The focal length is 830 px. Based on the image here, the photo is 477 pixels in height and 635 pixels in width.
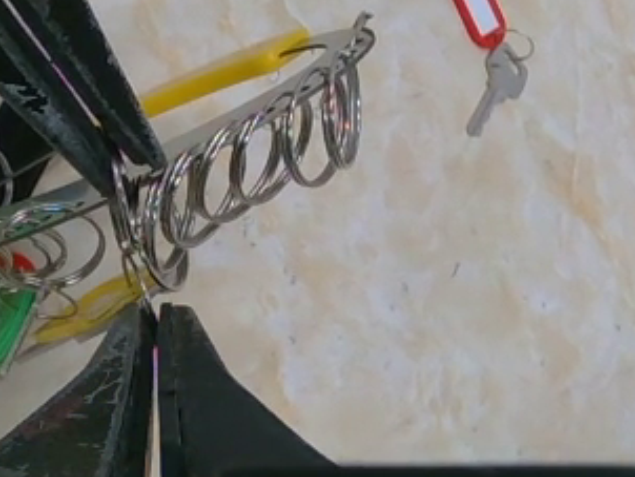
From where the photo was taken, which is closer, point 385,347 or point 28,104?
point 28,104

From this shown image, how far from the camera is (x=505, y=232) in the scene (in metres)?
0.385

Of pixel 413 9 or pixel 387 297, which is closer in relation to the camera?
pixel 387 297

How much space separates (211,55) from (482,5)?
149mm

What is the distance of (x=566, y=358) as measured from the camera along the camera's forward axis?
0.400 metres

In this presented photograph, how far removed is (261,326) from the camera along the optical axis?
0.984ft

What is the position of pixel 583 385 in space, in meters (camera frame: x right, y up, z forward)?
(0.120, -0.067, 0.405)

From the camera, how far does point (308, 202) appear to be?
1.046 ft

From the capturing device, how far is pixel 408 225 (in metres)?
0.350

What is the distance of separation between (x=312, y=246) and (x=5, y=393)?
12.8 centimetres

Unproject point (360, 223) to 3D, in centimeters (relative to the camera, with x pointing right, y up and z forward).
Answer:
(1.6, 0.6, 33.4)

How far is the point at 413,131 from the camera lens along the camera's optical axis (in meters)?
0.357

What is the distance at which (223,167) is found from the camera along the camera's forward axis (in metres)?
0.145

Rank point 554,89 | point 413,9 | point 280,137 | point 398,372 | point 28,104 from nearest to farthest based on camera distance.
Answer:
point 28,104, point 280,137, point 398,372, point 413,9, point 554,89

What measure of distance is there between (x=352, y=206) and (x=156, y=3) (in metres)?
0.110

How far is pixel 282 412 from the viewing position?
0.302 m

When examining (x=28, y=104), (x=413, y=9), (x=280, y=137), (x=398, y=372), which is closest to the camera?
(x=28, y=104)

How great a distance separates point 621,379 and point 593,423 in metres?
0.030

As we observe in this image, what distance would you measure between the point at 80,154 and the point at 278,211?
186 millimetres

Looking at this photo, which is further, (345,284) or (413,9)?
(413,9)

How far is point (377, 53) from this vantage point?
350mm

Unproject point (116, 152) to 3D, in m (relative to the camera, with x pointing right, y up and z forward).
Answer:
(-0.033, 0.014, 0.132)

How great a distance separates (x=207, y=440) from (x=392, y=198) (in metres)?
0.267
